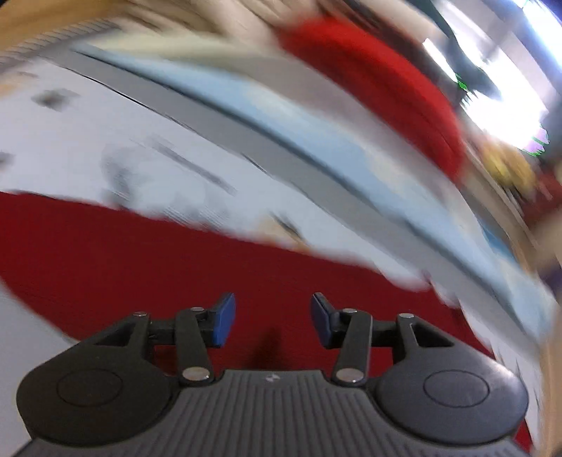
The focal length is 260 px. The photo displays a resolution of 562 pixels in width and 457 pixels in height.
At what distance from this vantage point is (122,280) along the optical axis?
0.175 m

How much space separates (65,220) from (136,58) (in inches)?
15.50

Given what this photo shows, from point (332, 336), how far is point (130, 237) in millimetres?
181

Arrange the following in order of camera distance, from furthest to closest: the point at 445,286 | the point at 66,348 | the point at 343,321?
the point at 445,286 → the point at 66,348 → the point at 343,321

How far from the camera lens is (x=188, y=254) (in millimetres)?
217

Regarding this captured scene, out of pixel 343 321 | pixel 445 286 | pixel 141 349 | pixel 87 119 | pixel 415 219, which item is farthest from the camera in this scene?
pixel 415 219

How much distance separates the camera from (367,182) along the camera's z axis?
1.423ft

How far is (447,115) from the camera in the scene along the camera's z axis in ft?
1.448

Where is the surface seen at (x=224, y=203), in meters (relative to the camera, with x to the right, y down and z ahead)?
(-0.054, -0.035, 0.279)

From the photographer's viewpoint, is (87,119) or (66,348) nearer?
(66,348)

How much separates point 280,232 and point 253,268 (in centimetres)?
6.7

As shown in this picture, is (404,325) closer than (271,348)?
Yes

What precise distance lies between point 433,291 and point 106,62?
72.1cm

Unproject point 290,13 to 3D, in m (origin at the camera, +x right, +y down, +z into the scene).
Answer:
(0.036, -0.508, 0.438)

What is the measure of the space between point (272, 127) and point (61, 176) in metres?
0.321

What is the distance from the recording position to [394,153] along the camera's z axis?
536mm

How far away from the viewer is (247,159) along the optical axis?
340mm

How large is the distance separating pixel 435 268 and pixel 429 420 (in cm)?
44.4

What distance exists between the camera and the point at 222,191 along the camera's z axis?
0.288 m

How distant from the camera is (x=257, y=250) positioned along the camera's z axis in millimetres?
252

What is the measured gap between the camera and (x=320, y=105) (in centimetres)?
49.7

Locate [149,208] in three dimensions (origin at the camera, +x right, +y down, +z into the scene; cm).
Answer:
(-12.2, -2.6, 23.4)

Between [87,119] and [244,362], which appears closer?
[244,362]
